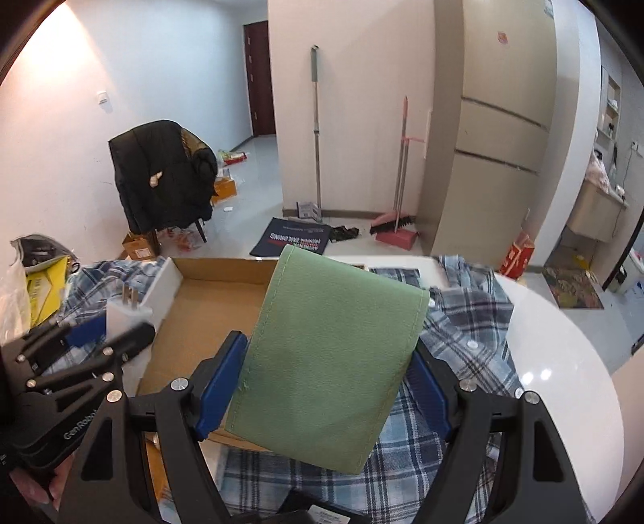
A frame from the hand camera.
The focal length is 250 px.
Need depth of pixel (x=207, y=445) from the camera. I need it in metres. Approx. 0.146 m.
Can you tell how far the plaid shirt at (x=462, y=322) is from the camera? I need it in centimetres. Approx. 24.0 cm.
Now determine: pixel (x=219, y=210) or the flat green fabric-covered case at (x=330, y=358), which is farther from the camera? Pixel (x=219, y=210).
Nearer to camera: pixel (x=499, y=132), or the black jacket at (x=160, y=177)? Pixel (x=499, y=132).
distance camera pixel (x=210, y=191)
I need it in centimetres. Approx. 131.1 cm.
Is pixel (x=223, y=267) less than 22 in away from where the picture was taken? Yes.
